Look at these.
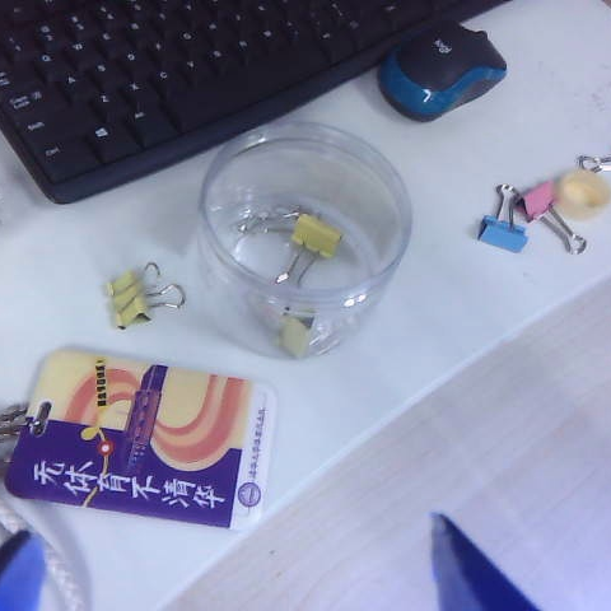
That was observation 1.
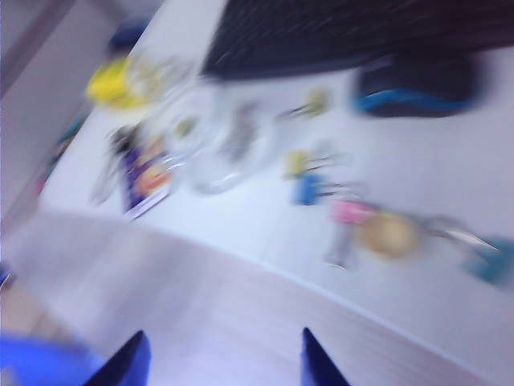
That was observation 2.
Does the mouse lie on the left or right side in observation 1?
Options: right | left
right

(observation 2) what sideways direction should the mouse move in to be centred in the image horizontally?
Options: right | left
left

